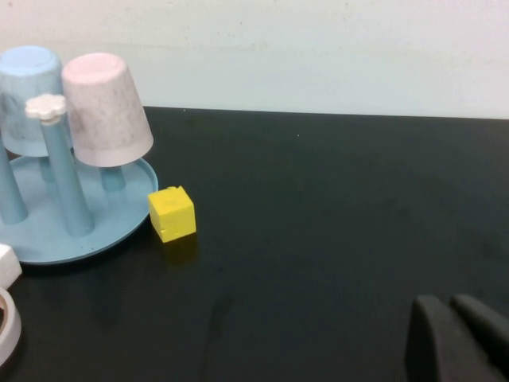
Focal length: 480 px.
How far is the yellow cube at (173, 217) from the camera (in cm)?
40.2
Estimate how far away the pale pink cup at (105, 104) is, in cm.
37.1
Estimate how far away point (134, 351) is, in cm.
31.6
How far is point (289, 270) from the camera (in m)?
0.371
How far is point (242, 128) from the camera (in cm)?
52.4
